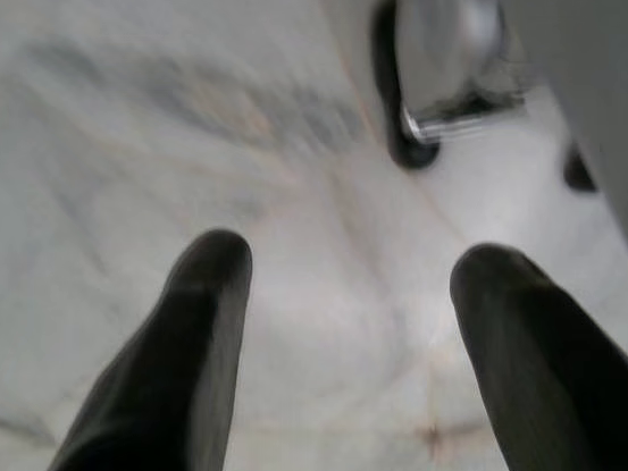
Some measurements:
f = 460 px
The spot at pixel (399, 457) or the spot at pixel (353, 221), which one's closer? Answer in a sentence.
Out of the spot at pixel (353, 221) and the spot at pixel (399, 457), closest to the camera is the spot at pixel (353, 221).
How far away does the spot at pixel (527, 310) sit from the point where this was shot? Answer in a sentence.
The spot at pixel (527, 310) is at a depth of 7.6 centimetres.
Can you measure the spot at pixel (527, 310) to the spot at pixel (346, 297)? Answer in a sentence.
As the crow flies, the spot at pixel (527, 310) to the spot at pixel (346, 297) is 56.7 centimetres.
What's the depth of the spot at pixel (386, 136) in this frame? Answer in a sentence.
The camera is separated from the spot at pixel (386, 136) by 56.5 centimetres.
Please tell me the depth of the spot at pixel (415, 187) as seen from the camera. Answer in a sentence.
Looking through the camera, the spot at pixel (415, 187) is about 58.6 centimetres away.
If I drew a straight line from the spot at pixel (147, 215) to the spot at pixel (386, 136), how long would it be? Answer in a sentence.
In the real scene, the spot at pixel (147, 215) and the spot at pixel (386, 136) are separated by 32.0 centimetres, point to point.
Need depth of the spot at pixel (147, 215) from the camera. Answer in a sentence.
The spot at pixel (147, 215) sits 60.1 centimetres from the camera.
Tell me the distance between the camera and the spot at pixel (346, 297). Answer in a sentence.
Measured from the camera, the spot at pixel (346, 297) is 63.8 centimetres away.
